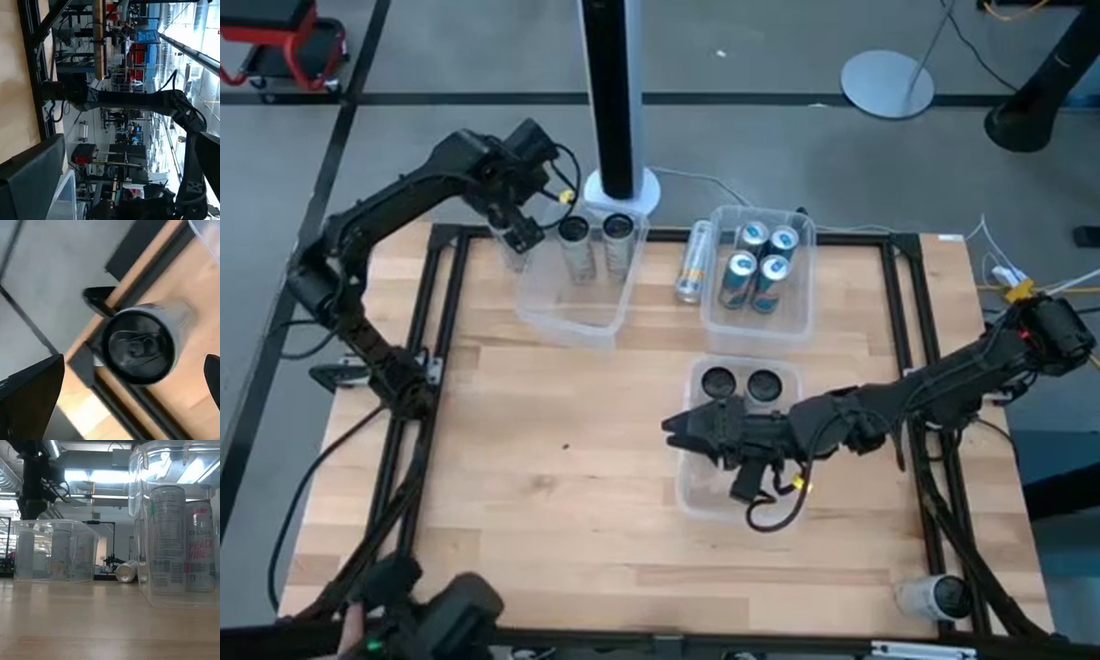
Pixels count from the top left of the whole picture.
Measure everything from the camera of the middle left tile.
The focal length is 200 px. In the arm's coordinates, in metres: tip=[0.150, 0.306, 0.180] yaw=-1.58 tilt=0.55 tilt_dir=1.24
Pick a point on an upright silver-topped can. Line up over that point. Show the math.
Upright silver-topped can: at (141, 344)
Going straight down, the gripper lands at: (149, 353)
Error right in the picture ≈ -0.006 m
Error up in the picture ≈ 0.006 m
Picture right, in the arm's axes = (cos(yaw), sin(yaw)) = (cos(-1.58), sin(-1.58)) = (-0.009, -1.000)
Picture up, in the arm's axes = (-sin(yaw), cos(yaw)) = (1.000, -0.009)
Move = error right × picture right + error up × picture up = -0.006 × (-0.009, -1.000) + 0.006 × (1.000, -0.009) = (0.006, 0.006) m
New position = tip + move = (0.150, 0.306) + (0.006, 0.006) = (0.156, 0.312) m
Length of the move = √(0.006² + 0.006²) = 0.008 m
Lined up to begin with (within 0.02 m)? 0.008 < 0.02, so yes
